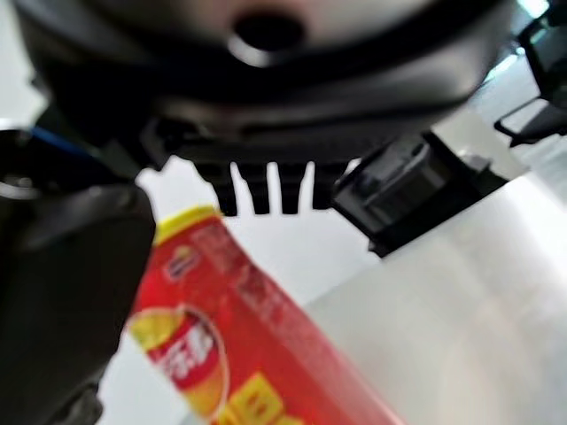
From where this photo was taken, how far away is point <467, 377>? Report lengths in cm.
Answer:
Point <467, 377> sits 19.4 cm from the camera.
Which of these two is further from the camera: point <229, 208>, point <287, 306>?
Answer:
Of point <229, 208> and point <287, 306>, the one farther from the camera is point <229, 208>.
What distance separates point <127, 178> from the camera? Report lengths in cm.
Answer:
Along the camera's viewing axis, point <127, 178> is 6.8 cm out.
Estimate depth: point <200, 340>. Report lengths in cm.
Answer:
Point <200, 340> lies at roughly 10.8 cm from the camera.
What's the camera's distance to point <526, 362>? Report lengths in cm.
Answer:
The distance between the camera and point <526, 362> comes out to 16.9 cm.
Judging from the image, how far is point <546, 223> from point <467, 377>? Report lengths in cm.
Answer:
Measured in 3D, the distance from point <546, 223> to point <467, 377> is 16.8 cm.
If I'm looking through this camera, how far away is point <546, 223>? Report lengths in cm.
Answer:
The z-distance from the camera to point <546, 223> is 24.9 cm.
